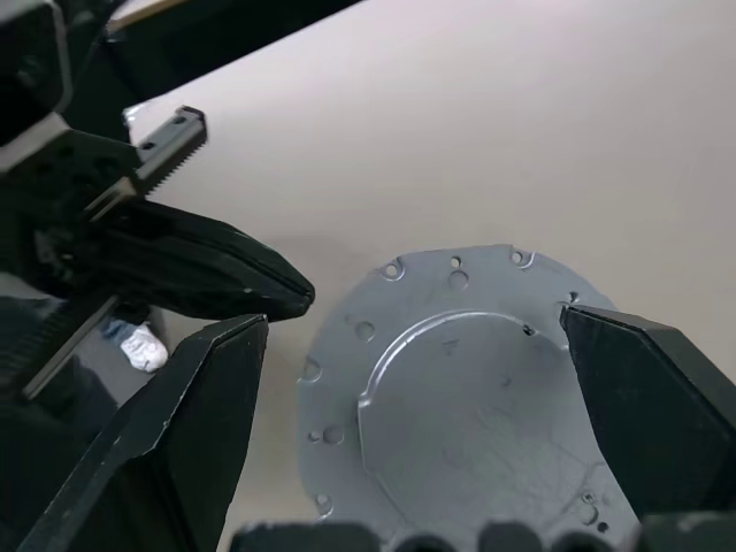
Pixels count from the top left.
Operator: How far does the lid at (x=459, y=424) lie from the point of view of this shot in centimeters? Answer in a sentence.
Robot: Seen from the camera, the lid at (x=459, y=424) lies at a depth of 9.8 cm.
Operator: Would the spot at pixel (x=24, y=408) be farther from the viewpoint than the spot at pixel (x=162, y=430)? True or false?
Robot: True.
Operator: Work out how much farther the spot at pixel (x=33, y=176) lies from the camera than the spot at pixel (x=499, y=408) does. Give it in centimeters. Answer in a sentence.
Robot: Subtracting the depth of the spot at pixel (x=499, y=408) from that of the spot at pixel (x=33, y=176) gives 2.9 cm.
Operator: the depth at the spot at pixel (x=32, y=353) in centimeters? Answer in a sentence.
Robot: The range from the camera to the spot at pixel (x=32, y=353) is 13.9 cm.
